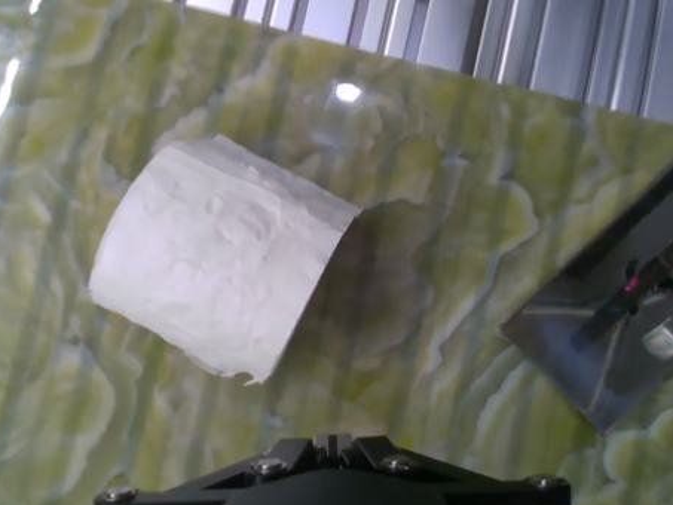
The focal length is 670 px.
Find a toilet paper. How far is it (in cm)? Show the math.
Position in the image: (225, 232)
Edges: (122, 202), (306, 301)
Size in pixels = sqrt((306 - 122)^2 + (301 - 202)^2) = 209 px
Physical size ≈ 10.6 cm
Distance = focal length * physical size / size in pixels = 670 * 10.6 / 209 = 34.0 cm
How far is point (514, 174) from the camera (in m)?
0.45
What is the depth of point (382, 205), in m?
0.45
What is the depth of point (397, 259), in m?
0.44
